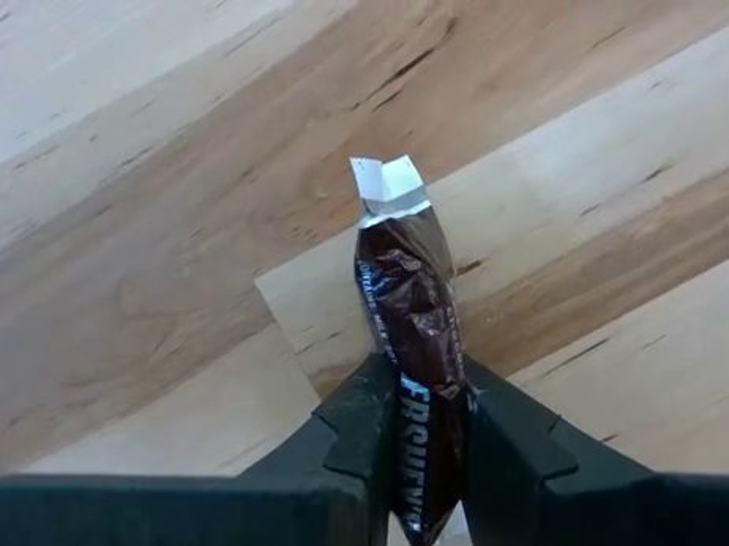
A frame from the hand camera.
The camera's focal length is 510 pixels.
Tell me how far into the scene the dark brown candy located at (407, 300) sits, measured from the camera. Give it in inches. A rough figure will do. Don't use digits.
three inches
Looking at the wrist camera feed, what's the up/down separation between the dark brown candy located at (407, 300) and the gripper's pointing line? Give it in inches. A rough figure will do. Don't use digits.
up one inch
